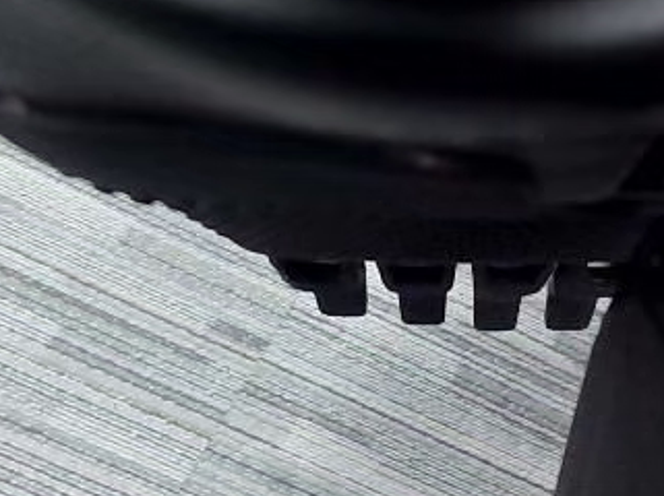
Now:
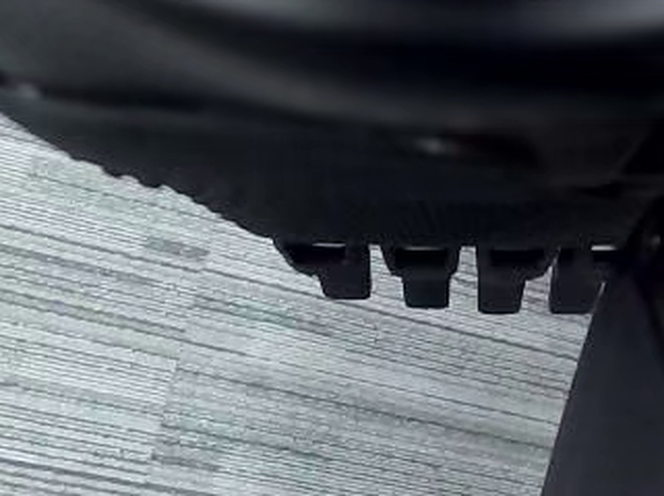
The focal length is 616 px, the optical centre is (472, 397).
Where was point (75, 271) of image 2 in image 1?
[136, 336]
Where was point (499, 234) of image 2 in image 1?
on the gripper
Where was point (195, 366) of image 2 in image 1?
[225, 450]
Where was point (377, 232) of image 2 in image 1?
on the gripper
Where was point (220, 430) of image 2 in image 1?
out of view
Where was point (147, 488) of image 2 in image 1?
out of view
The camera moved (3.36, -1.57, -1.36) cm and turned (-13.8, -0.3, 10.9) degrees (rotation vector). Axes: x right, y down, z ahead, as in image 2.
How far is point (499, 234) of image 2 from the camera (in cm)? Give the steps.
In image 1: it moves with the camera, so can't triangulate
Depth ≈ 7.3 cm
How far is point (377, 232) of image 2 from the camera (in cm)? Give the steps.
In image 1: it moves with the camera, so can't triangulate
Depth ≈ 7.5 cm
